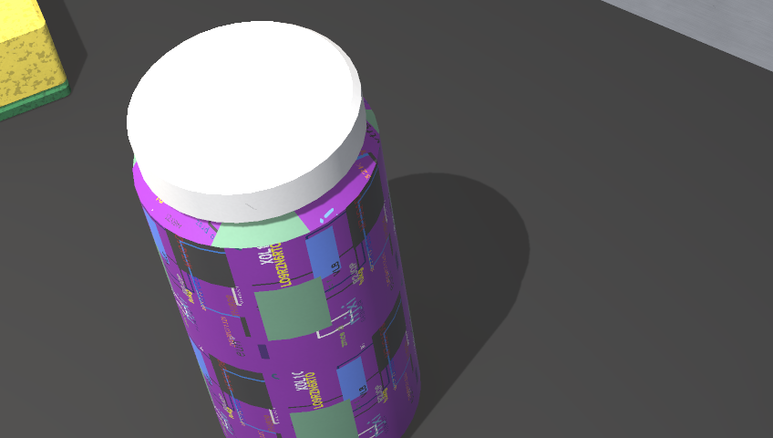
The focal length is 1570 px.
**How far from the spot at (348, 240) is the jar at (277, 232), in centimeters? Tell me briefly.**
roughly 2.3 cm

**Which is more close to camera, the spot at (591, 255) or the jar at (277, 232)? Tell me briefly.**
Looks like the jar at (277, 232).

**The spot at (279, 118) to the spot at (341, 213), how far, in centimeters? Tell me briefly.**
Around 2.9 cm, point to point.

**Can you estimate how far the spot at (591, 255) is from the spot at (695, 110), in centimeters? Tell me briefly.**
Somewhere around 7.7 cm.

